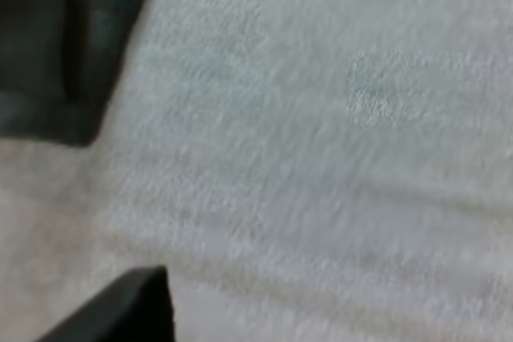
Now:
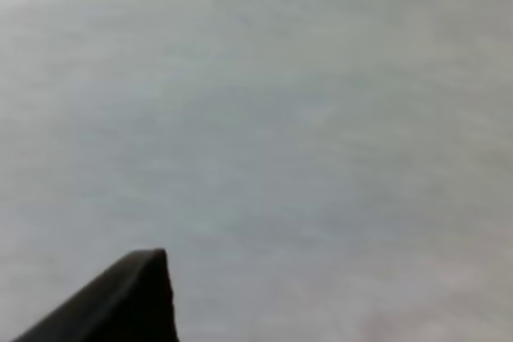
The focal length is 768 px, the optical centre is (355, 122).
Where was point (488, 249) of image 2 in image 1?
out of view
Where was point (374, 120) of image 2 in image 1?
out of view
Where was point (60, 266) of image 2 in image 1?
[320, 24]
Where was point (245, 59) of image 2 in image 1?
out of view
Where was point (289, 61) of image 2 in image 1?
out of view
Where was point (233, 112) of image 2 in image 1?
out of view
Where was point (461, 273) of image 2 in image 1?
out of view
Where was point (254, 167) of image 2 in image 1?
out of view
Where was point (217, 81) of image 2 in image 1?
out of view
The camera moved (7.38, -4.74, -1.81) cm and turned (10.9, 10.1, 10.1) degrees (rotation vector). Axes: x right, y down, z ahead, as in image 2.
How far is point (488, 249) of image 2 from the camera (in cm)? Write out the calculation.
In image 1: out of view, so can't triangulate
Depth ≈ 38.1 cm
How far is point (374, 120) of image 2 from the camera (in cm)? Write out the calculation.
In image 1: out of view, so can't triangulate
Depth ≈ 43.2 cm
